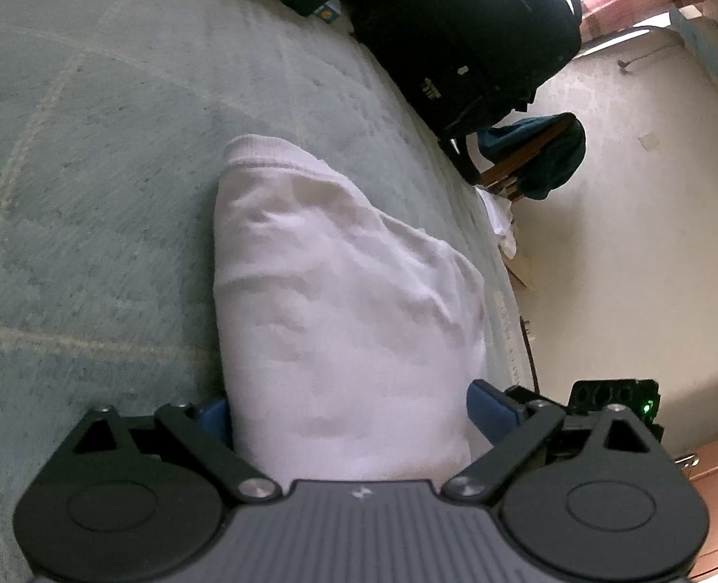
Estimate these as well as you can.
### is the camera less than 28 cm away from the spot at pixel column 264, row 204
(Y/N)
Y

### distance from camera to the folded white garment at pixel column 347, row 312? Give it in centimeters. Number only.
16.2

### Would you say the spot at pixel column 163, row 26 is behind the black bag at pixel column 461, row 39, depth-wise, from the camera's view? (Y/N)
N

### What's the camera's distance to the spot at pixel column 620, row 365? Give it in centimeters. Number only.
119.9

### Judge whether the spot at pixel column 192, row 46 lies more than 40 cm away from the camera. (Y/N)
N

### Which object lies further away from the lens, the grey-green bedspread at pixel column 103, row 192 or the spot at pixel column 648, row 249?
spot at pixel column 648, row 249

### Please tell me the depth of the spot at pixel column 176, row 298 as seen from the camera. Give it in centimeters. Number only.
12.6

